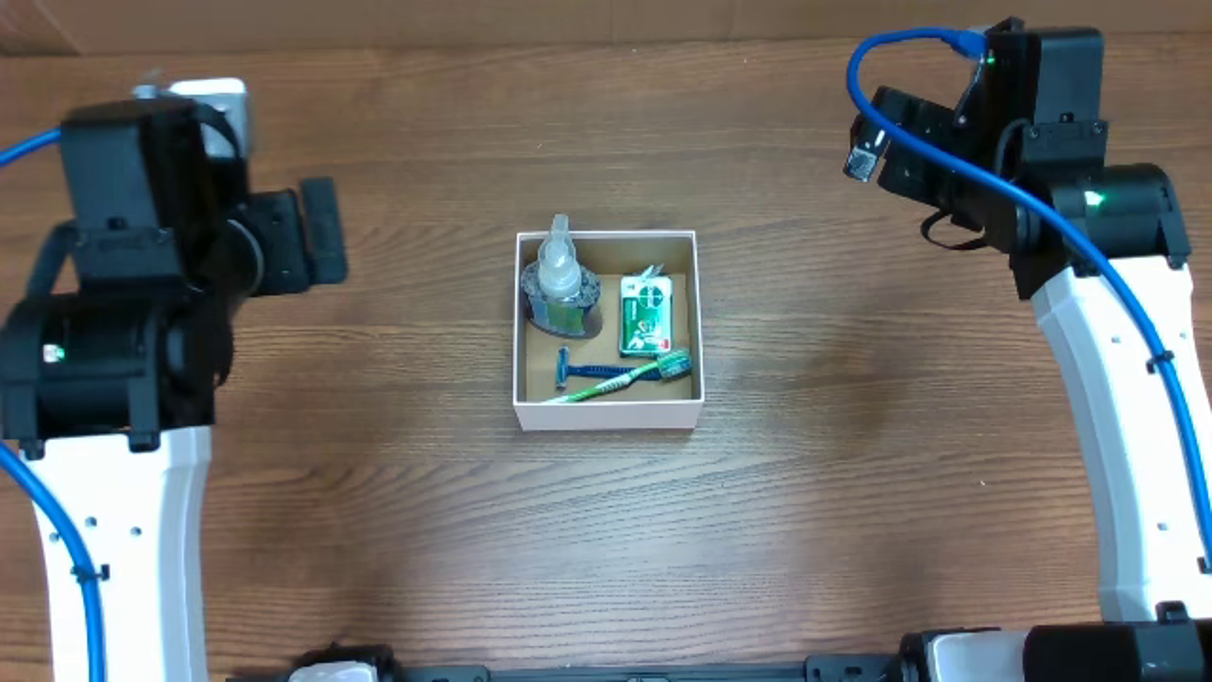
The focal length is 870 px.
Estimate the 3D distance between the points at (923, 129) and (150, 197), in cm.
49.4
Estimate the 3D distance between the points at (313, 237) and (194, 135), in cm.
14.0
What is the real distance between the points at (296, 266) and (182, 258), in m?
0.13
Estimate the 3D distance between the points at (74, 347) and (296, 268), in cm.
18.9
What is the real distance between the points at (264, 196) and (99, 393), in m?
0.20
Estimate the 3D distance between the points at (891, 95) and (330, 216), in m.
0.40
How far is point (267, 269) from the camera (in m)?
0.54
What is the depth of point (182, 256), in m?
0.41
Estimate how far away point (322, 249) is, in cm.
56.3
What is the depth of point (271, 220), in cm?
53.1
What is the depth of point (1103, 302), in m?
0.44
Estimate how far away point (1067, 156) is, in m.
0.50
